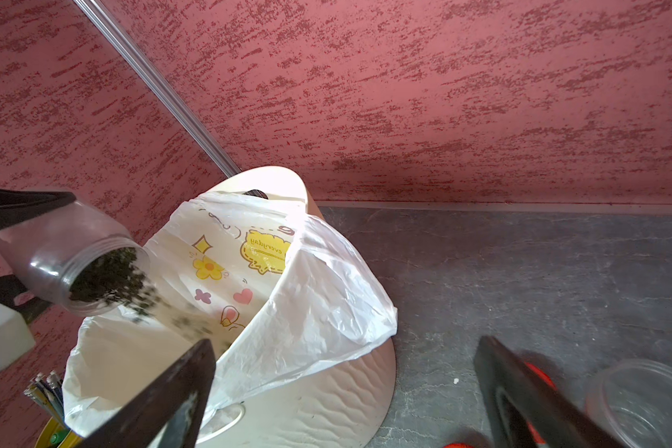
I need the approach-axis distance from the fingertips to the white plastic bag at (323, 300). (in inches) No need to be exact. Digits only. 3
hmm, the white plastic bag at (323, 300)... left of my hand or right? left
